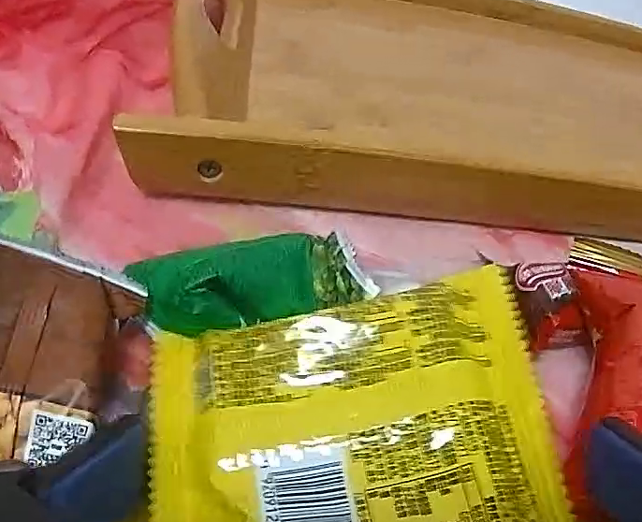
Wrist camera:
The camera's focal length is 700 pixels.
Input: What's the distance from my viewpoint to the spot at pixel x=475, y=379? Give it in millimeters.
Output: ~134 millimeters
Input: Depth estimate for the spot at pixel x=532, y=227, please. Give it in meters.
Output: ~0.244 meters
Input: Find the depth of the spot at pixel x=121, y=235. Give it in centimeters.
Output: ~21.1 centimeters
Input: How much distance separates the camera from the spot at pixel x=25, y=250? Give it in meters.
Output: ~0.183 meters
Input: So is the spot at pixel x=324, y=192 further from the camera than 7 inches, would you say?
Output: yes
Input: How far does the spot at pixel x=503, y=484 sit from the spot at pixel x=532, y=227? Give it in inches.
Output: ~5.4 inches
